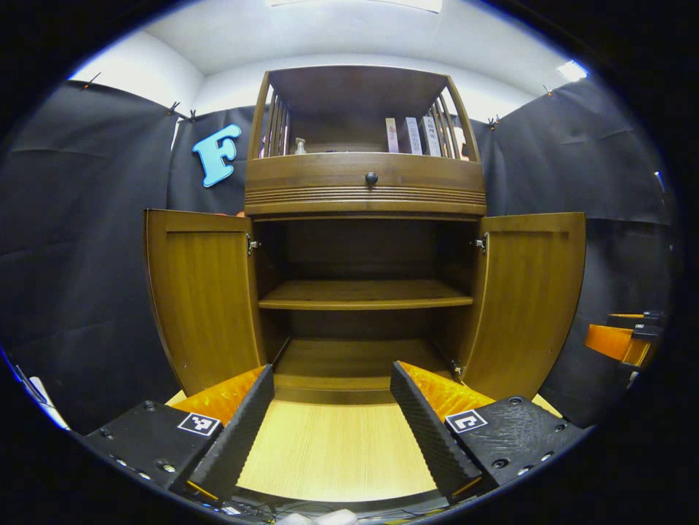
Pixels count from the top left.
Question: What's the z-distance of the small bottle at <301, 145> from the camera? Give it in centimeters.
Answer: 71.6 cm

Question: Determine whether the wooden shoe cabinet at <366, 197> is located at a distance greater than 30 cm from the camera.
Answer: Yes

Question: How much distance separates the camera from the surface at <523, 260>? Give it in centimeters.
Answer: 33.1 cm

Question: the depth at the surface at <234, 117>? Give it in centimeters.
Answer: 78.9 cm

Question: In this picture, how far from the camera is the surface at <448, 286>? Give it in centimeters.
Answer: 61.9 cm

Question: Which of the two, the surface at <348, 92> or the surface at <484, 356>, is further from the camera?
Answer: The surface at <348, 92>

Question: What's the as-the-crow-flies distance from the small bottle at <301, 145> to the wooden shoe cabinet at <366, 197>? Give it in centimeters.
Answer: 46.4 cm

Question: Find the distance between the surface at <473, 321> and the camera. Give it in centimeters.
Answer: 48.9 cm

